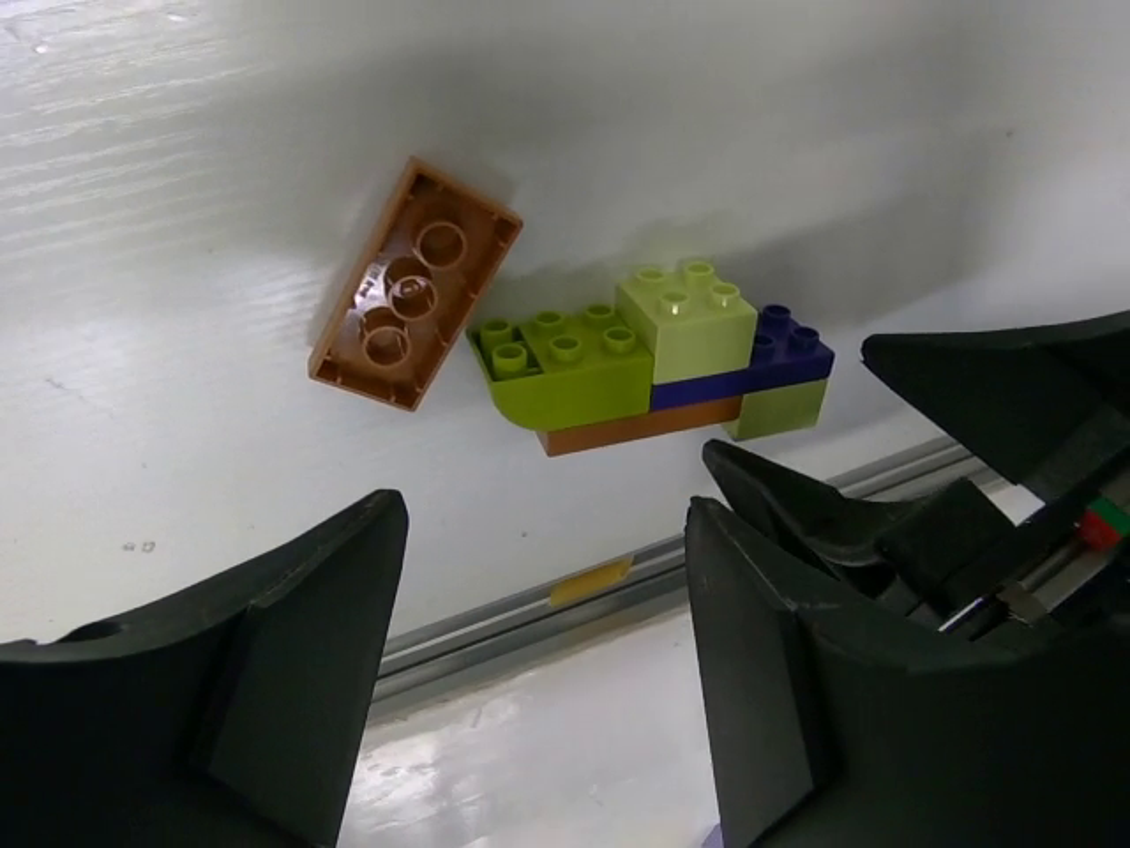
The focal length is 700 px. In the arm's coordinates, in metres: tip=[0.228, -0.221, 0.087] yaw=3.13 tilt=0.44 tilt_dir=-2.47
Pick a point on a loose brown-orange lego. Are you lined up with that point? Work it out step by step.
Loose brown-orange lego: pixel (415, 283)
Going straight down, the gripper lands at: (475, 381)
Offset right in the image ≈ -0.011 m
Offset up in the image ≈ 0.026 m
Image right, in the arm's axes = (cos(yaw), sin(yaw)) = (cos(3.13), sin(3.13)) = (-1.000, 0.012)
Image up, in the arm's axes = (-sin(yaw), cos(yaw)) = (-0.012, -1.000)
Move = offset right × image right + offset up × image up = -0.011 × (-1.000, 0.012) + 0.026 × (-0.012, -1.000) = (0.011, -0.026) m
New position = tip + move = (0.228, -0.221) + (0.011, -0.026) = (0.239, -0.247) m
Length of the move = √(0.011² + (-0.026)²) = 0.028 m
Lined up (within 0.02 m)? 0.028 ≥ 0.02, so no
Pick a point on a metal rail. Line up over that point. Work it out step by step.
Metal rail: pixel (530, 610)
Going straight down, the gripper lands at: (475, 381)
Offset right in the image ≈ 0.022 m
Offset up in the image ≈ -0.132 m
Image right, in the arm's axes = (cos(yaw), sin(yaw)) = (cos(3.13), sin(3.13)) = (-1.000, 0.012)
Image up, in the arm's axes = (-sin(yaw), cos(yaw)) = (-0.012, -1.000)
Move = offset right × image right + offset up × image up = 0.022 × (-1.000, 0.012) + (-0.132) × (-0.012, -1.000) = (-0.020, 0.132) m
New position = tip + move = (0.228, -0.221) + (-0.020, 0.132) = (0.208, -0.089) m
Length of the move = √((-0.020)² + 0.132²) = 0.134 m
Lined up already (within 0.02 m)? 0.134 ≥ 0.02, so no
